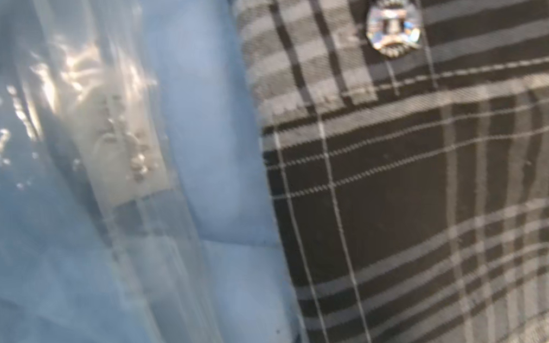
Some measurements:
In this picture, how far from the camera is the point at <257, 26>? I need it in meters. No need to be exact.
That's 0.09m.
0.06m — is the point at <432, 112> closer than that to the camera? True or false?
false
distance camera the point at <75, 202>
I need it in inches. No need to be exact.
Estimated at 4in.
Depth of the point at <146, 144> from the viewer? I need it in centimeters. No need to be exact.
Close to 11cm.
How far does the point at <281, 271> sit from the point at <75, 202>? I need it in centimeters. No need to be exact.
It's about 6cm.
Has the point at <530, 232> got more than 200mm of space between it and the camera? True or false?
false
